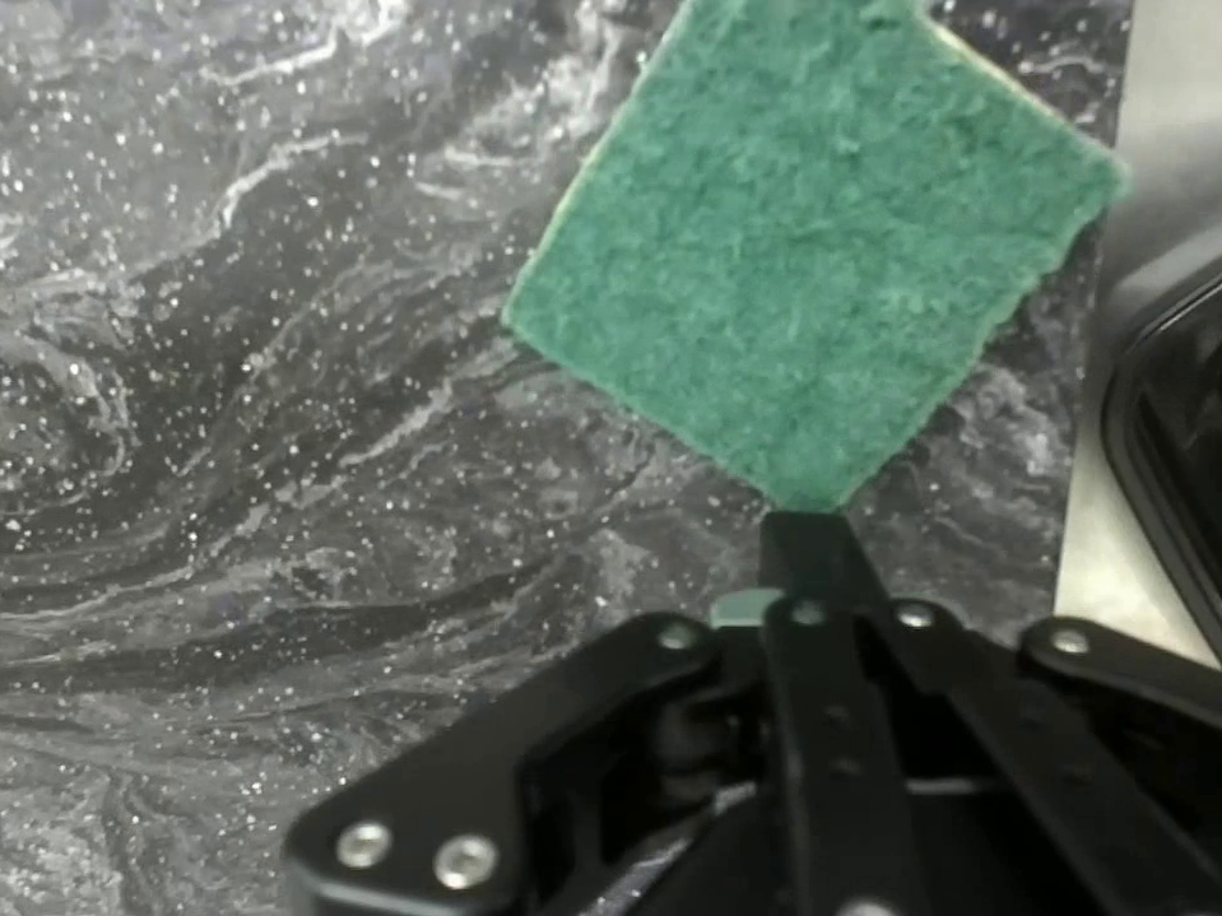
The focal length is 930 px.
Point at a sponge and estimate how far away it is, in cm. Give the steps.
Location: (811, 256)
Edge pixels: (623, 106), (987, 342)
Span in pixels = √((987 − 623)² + (342 − 106)²) = 434 px
True span ≈ 7.4 cm
Distance from the camera = focal length × true span / span in pixels = 930 × 7.4 / 434 = 15.9 cm
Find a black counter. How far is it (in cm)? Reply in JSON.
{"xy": [149, 510], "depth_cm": 21.3}
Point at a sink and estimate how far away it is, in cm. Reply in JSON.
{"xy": [1116, 573], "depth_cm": 30.7}
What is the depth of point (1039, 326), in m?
0.165
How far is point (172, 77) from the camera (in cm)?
17.0
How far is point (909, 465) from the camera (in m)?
0.179
